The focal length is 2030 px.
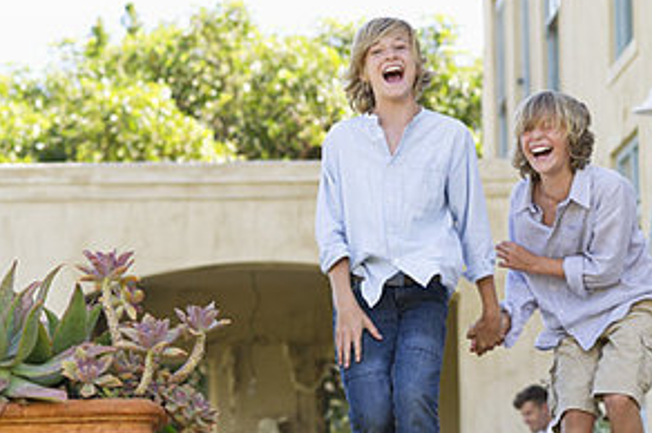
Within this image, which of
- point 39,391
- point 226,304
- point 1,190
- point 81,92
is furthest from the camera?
point 81,92

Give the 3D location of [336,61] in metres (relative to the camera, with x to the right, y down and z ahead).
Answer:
(0.17, -2.54, 33.39)

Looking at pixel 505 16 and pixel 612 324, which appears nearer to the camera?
pixel 612 324

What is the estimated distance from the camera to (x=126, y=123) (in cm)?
3075

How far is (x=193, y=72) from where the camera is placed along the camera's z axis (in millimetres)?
33301

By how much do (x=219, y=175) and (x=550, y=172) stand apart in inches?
401

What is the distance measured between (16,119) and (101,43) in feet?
10.2

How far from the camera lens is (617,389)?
6.02 meters

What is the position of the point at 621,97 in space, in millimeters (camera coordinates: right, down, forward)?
(2230, -903, 15258)

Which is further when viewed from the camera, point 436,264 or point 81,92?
point 81,92

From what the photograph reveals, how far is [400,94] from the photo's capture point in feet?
19.1

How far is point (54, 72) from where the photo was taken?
3350 centimetres

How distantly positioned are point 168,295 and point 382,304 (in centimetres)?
1359

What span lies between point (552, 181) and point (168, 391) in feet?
4.60

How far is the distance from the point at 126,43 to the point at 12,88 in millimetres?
2010

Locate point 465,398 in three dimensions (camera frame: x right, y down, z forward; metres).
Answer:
(1.11, 1.45, 16.08)

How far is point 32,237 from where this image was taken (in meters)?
16.0

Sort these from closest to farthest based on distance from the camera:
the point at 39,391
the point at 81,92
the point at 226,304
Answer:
1. the point at 39,391
2. the point at 226,304
3. the point at 81,92

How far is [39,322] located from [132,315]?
1.01ft

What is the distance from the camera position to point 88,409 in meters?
5.22

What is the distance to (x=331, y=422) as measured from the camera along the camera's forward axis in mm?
21157

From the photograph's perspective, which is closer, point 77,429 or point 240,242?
point 77,429

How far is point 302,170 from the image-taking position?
1625cm
